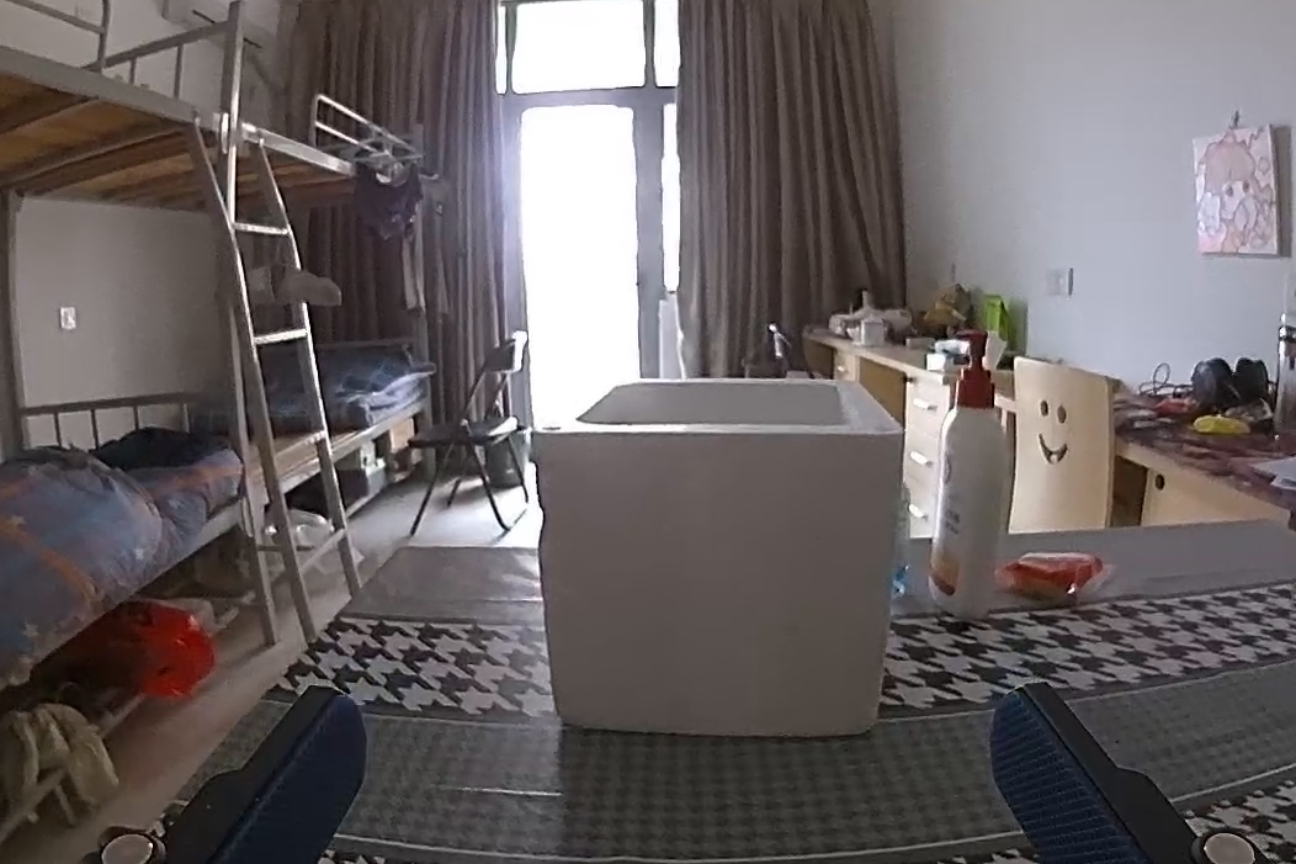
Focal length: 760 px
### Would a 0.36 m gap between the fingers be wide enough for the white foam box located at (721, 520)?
yep

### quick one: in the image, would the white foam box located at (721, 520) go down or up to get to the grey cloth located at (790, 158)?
up

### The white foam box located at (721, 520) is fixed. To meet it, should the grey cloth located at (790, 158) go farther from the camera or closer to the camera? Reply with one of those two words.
closer

